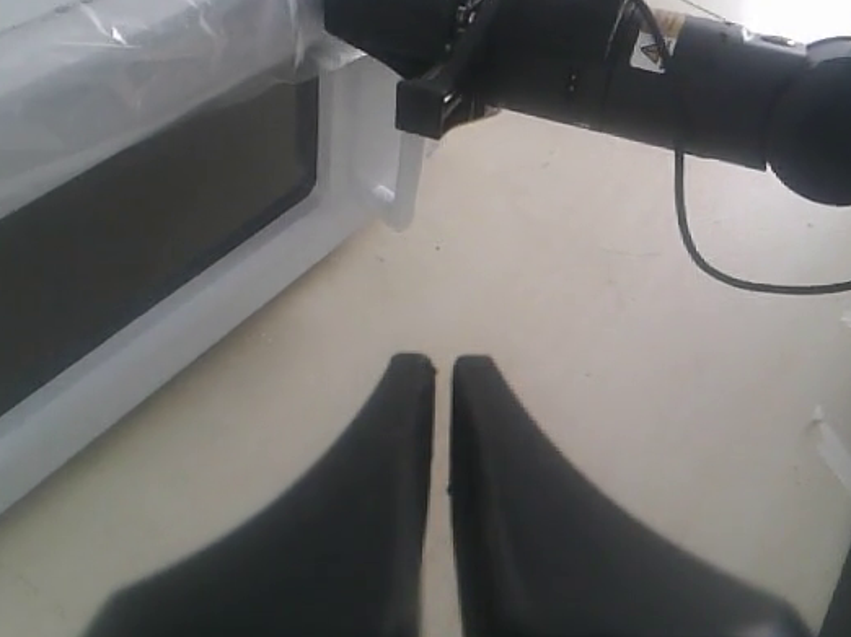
> For the next grasp on the microwave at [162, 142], shift left or shift right?
left
> Would the microwave remain out ahead of the end effector after it moves 0.39 m forward?
no
